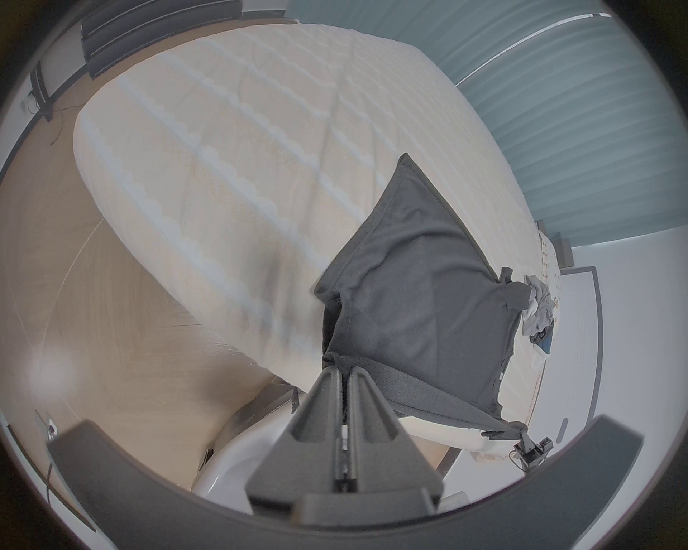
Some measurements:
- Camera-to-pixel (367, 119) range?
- Approximately 0.249 metres.
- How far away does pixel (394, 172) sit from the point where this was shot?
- Approximately 0.259 metres.
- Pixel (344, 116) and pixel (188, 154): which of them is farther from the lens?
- Pixel (344, 116).
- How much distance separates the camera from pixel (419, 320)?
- Approximately 0.237 metres.
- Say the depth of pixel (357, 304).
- Approximately 0.200 metres.
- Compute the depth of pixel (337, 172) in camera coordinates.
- Approximately 0.212 metres.
